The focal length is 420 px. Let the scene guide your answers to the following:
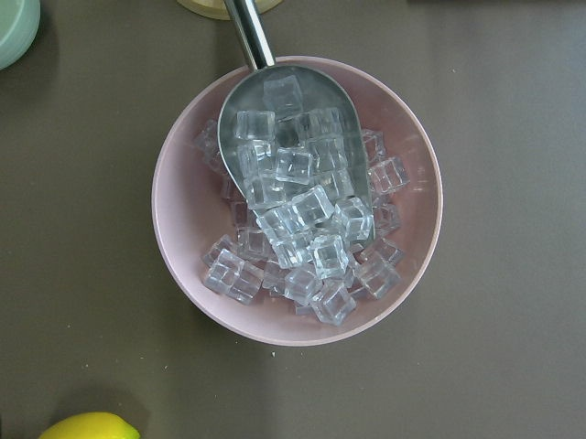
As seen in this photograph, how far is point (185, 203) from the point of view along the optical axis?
0.326m

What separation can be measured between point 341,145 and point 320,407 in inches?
9.23

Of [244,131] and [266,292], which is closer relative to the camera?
[244,131]

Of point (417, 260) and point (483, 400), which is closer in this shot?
point (417, 260)

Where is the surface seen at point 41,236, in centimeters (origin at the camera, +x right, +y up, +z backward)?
(-23.5, -1.7, -39.3)

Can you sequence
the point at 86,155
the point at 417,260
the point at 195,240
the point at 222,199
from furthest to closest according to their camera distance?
1. the point at 86,155
2. the point at 222,199
3. the point at 195,240
4. the point at 417,260

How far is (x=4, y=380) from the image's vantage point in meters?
0.388

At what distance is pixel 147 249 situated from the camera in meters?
0.389

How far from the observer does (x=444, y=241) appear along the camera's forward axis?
381mm

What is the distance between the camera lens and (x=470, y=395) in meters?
0.374

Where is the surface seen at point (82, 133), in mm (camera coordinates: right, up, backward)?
(-198, 80, -396)

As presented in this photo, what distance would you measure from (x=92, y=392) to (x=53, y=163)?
21.5cm

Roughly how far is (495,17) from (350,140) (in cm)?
21.7

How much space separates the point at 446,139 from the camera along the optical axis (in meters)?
0.384

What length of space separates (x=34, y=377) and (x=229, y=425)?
185 mm

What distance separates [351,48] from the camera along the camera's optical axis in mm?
391

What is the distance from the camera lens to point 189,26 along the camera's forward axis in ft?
1.302

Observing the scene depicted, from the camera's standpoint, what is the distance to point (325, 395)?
0.379 metres

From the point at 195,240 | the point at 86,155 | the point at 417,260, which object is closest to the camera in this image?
the point at 417,260

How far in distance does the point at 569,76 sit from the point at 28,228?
20.30 inches

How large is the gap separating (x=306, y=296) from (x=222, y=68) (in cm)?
22.9

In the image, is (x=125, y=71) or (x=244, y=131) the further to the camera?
(x=125, y=71)

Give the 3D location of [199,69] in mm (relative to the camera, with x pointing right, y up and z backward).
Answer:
(-89, 139, -395)
